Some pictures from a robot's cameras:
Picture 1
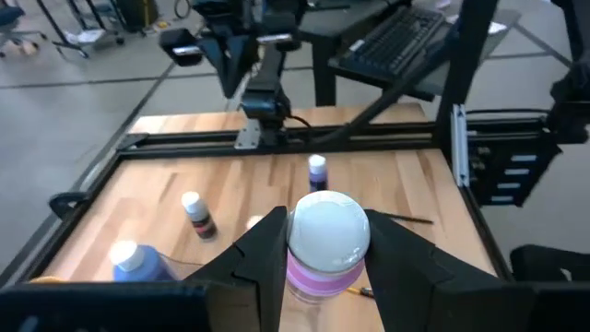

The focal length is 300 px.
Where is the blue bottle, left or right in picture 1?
left
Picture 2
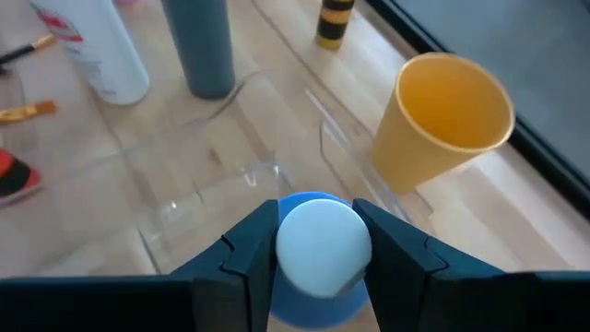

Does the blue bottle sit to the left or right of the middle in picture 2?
left
